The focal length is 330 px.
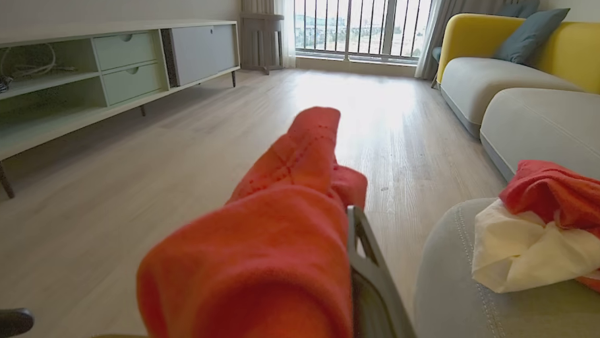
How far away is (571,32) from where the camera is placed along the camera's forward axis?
1701 mm

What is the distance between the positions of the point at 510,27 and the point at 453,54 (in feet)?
1.47

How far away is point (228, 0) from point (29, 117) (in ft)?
7.60

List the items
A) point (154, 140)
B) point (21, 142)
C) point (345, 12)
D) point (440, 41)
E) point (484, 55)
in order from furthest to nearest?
point (345, 12) → point (440, 41) → point (484, 55) → point (154, 140) → point (21, 142)

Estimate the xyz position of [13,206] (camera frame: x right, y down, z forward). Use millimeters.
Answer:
(-961, 127, 1181)

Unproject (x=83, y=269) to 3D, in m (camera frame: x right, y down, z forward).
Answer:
(-0.559, 0.260, 0.903)

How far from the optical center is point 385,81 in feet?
10.35

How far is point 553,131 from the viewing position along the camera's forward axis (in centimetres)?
91.0

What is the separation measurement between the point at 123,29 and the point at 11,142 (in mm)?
666

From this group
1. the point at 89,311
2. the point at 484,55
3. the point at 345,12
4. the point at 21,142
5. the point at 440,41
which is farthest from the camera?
the point at 345,12

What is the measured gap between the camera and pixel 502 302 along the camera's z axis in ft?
1.05

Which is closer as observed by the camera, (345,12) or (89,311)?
(89,311)

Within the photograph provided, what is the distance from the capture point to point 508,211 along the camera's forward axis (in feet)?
1.08

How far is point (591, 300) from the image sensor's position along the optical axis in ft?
0.93

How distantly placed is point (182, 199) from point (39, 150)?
902 millimetres

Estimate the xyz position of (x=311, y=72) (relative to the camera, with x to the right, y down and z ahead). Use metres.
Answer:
(0.131, -1.041, 3.529)

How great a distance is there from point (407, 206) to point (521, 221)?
0.84 m

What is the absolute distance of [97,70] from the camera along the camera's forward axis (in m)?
1.47

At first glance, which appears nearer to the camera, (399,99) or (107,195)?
(107,195)

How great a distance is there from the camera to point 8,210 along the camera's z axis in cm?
115.9

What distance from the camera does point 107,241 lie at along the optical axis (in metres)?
1.00

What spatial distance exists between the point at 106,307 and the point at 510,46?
269.3 centimetres

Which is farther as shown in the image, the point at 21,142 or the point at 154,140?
the point at 154,140
